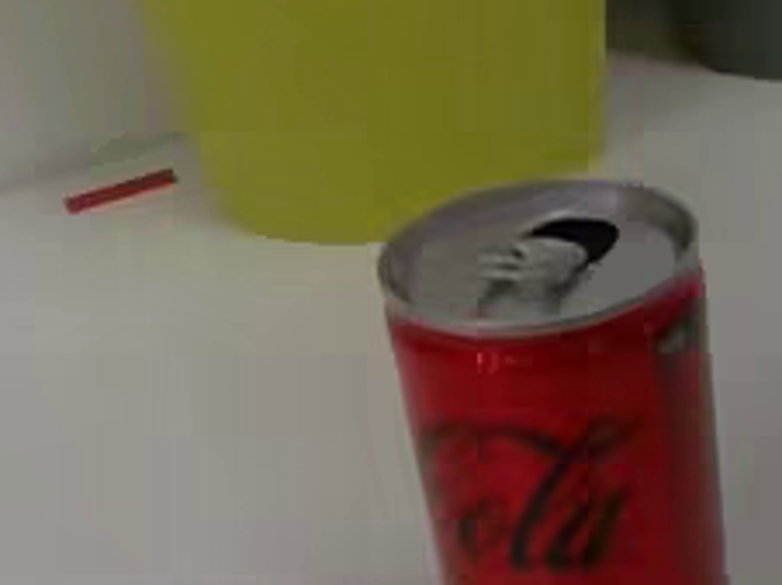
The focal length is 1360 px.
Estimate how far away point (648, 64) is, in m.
0.602
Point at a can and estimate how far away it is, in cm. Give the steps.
Pixel: (562, 493)
Edge pixels: (427, 508), (718, 463)
Size in pixels = sqrt((718 - 427)^2 + (508 - 463)^2) = 294 px
Physical size: about 5.0 cm
Distance = focal length * physical size / size in pixels = 1360 * 5.0 / 294 = 23.1 cm
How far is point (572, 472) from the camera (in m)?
0.212
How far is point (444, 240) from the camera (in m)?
0.232
